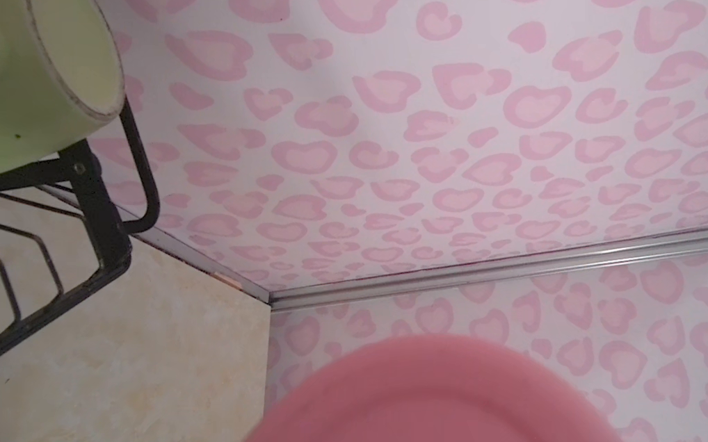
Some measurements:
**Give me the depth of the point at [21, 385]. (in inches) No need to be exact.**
I'd estimate 19 inches.

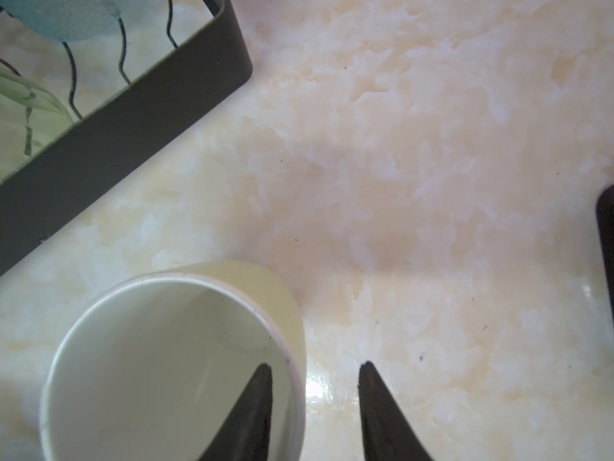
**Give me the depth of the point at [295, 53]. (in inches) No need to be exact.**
I'd estimate 7 inches.

